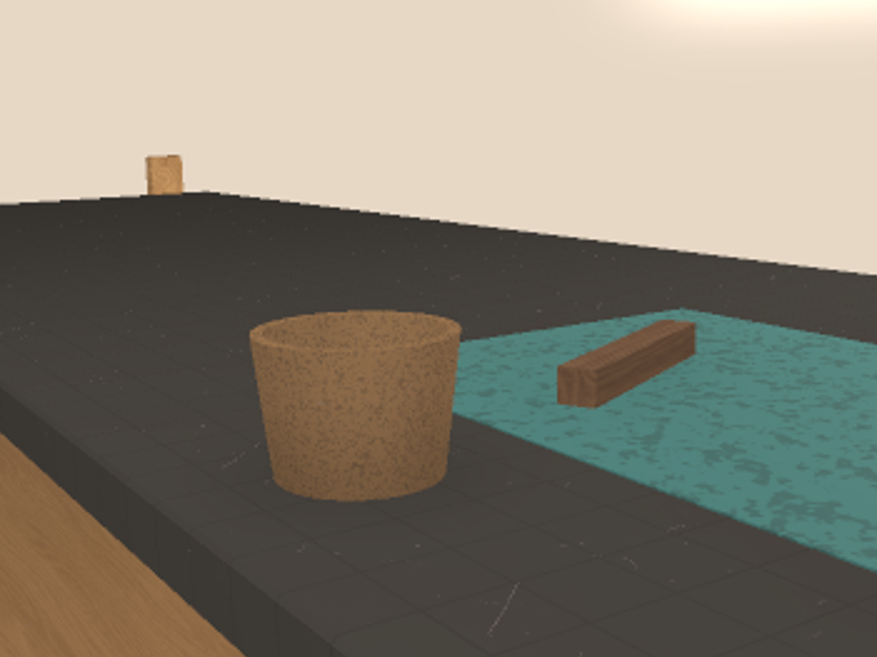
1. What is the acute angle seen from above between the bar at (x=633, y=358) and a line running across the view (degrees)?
58°
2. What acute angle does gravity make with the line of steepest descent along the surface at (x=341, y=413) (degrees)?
7°
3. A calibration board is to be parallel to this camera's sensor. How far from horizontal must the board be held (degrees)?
79°
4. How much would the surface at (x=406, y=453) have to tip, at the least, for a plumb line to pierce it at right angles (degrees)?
83°
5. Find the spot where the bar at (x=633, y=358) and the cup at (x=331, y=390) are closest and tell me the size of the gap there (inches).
3.3 inches
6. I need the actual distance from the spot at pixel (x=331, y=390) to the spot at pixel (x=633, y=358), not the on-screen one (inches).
7.6 inches
